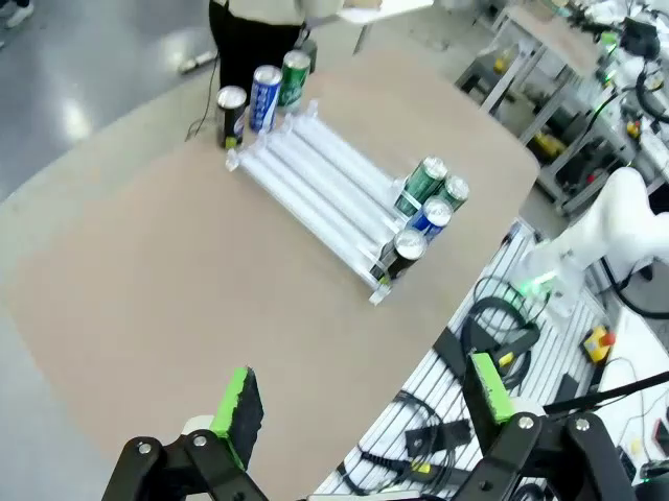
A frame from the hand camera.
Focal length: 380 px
Q: Of the rack at pixel (313,184) and the spot at pixel (462,38), which is a longer way from the camera?
A: Between the rack at pixel (313,184) and the spot at pixel (462,38), the greater distance from the camera belongs to the spot at pixel (462,38).
Q: Report the depth value at the spot at pixel (54,211). I need it in millimeters.
A: The camera depth at the spot at pixel (54,211) is 1384 mm.
Q: Which sits further from the lens, the spot at pixel (396,427) or the spot at pixel (312,473)?
A: Of the spot at pixel (312,473) and the spot at pixel (396,427), the camera is farther from the spot at pixel (396,427).
Q: How much distance separates the camera from the spot at pixel (87,284) (millimeters)?
A: Looking through the camera, the spot at pixel (87,284) is about 519 mm away.
Q: Estimate how far the rack at pixel (313,184) lies from the spot at pixel (436,57) in the physical scene. I need it in millimeters.
A: The direct distance between the spot at pixel (436,57) and the rack at pixel (313,184) works out to 2598 mm.
